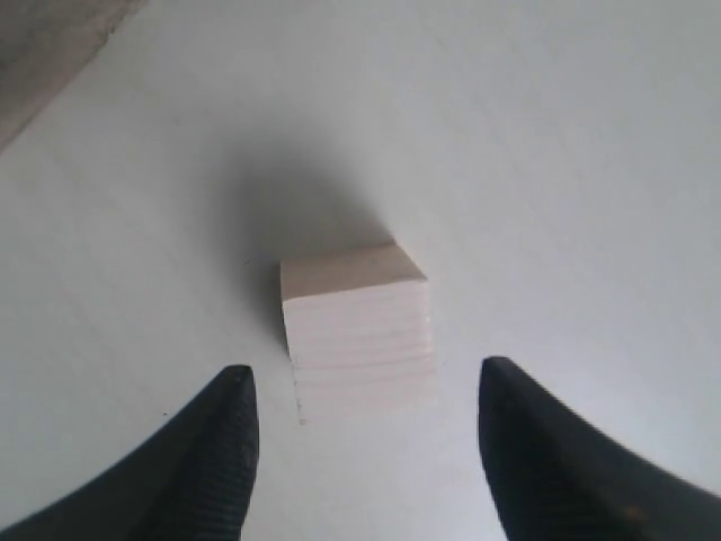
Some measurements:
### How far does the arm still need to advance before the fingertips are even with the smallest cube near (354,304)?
0.031 metres

